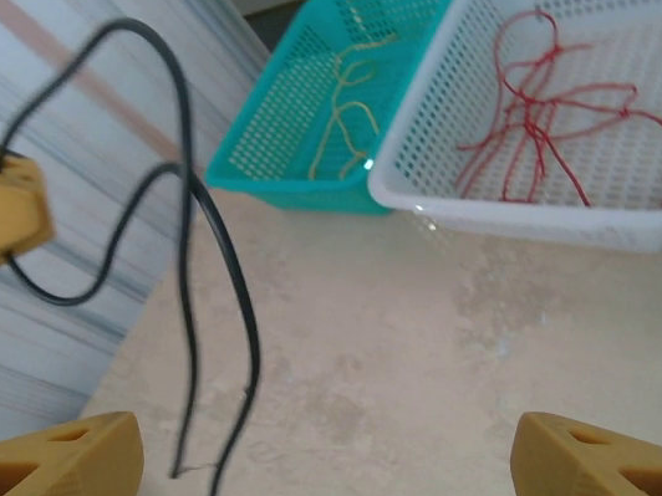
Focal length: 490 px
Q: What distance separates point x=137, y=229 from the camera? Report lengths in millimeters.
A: Point x=137, y=229 sits about 796 millimeters away.
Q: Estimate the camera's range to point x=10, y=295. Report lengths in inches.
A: Close to 26.2 inches.
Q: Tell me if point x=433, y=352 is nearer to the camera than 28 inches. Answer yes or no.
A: yes
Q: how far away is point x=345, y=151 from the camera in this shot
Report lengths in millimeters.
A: Somewhere near 660 millimeters.
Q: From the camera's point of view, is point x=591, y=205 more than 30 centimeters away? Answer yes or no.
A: yes
